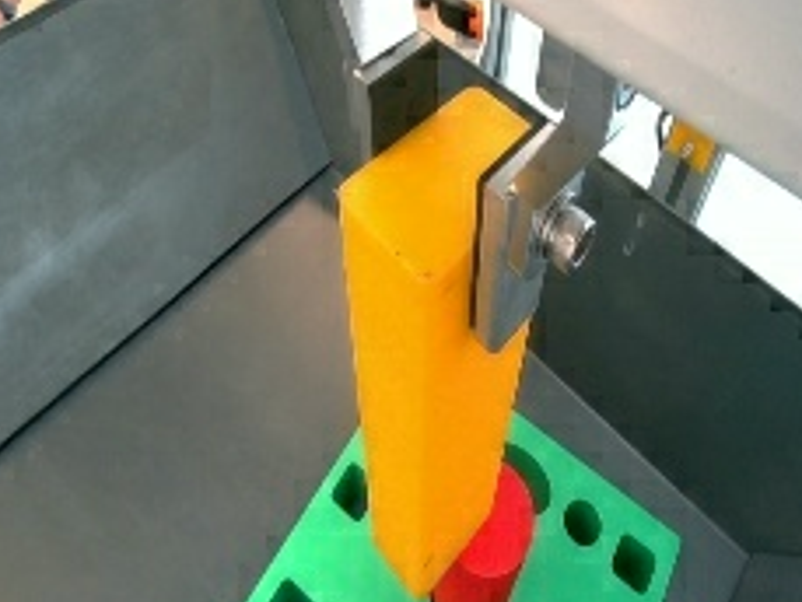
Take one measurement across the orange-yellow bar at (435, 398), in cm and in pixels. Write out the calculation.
Actual size: about 16.5 cm
Opposite edges: (431, 117), (439, 576)
Size in the image = sqrt((439 - 431)^2 + (576 - 117)^2) = 459 px
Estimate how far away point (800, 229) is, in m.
0.42
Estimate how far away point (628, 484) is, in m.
0.46
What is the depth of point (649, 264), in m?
0.41
